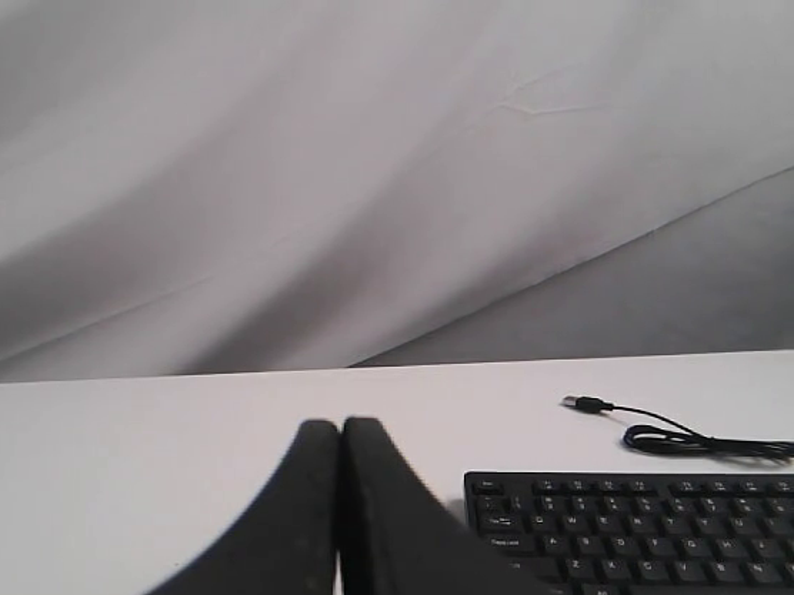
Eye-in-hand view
Q: Side offset from my fingertips to the keyboard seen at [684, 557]? (Unit: centimetres) Use signs: + is right.
A: +14.8
Q: Which direction along the image's vertical axis must the gripper shift to point at the keyboard?
A: down
Q: How far in front of the end effector tip, along its axis, is the keyboard? (Unit: centimetres)
A: 14.6
